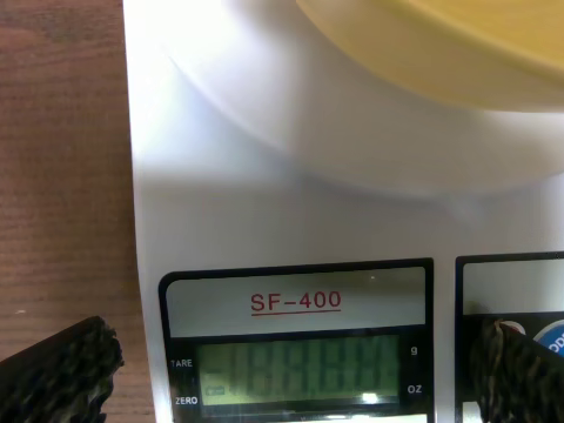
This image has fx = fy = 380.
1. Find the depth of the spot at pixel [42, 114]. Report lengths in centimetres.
12.1 cm.
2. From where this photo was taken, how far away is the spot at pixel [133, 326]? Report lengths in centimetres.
11.9 cm.
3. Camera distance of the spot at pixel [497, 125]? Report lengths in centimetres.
8.3 cm.
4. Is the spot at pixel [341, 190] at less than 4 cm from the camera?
No.
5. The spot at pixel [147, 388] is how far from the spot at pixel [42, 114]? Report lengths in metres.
0.091 m.
